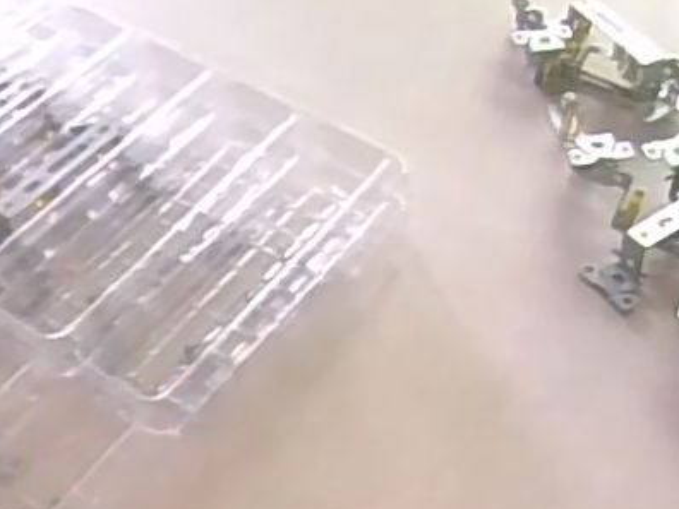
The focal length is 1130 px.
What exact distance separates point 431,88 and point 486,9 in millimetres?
83

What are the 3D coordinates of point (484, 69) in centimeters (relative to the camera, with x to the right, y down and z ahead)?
(8.1, -10.2, 62.5)

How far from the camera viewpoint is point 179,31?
0.632m

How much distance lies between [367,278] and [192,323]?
0.090 meters

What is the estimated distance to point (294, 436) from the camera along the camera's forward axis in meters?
0.477

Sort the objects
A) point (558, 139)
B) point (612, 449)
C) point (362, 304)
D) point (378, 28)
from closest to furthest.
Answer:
point (612, 449)
point (362, 304)
point (558, 139)
point (378, 28)

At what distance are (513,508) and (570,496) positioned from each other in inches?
0.94

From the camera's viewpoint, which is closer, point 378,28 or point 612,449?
point 612,449

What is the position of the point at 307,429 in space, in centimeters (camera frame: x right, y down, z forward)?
(-1.3, 7.4, 47.9)

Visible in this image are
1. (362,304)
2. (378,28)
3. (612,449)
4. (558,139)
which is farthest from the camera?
(378,28)

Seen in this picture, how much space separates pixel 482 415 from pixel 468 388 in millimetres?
16

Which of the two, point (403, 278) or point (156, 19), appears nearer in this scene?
point (403, 278)

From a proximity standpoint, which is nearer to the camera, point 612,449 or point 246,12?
point 612,449

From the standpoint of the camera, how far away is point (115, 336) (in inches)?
19.03

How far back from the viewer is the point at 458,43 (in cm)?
64.2

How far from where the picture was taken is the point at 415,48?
64.1 centimetres

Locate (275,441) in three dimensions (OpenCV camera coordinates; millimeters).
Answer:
(-27, 79, 475)

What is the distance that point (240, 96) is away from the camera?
54.5 cm

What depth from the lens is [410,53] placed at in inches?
25.04

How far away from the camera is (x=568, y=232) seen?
1.806 feet

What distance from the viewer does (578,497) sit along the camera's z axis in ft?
1.463

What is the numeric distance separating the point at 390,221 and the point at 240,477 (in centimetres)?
13.9

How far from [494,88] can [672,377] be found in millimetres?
201
